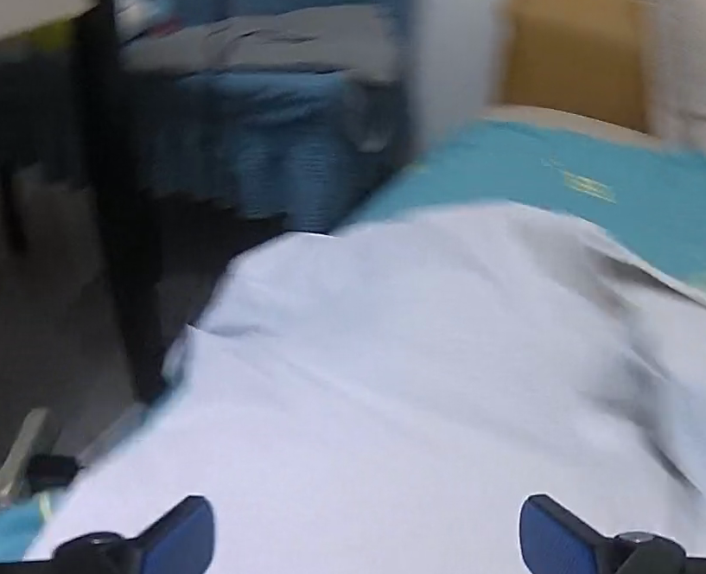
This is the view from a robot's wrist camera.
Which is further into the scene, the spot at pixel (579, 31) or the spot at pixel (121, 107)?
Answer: The spot at pixel (579, 31).
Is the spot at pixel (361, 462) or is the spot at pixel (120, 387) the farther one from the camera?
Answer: I'd go with the spot at pixel (120, 387).
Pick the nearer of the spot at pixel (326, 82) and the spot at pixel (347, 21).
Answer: The spot at pixel (326, 82) is the nearer one.
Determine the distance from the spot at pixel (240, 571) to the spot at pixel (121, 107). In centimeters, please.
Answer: Approximately 56 centimeters.
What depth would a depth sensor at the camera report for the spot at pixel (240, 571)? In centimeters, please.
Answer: Maybe 26 centimeters.
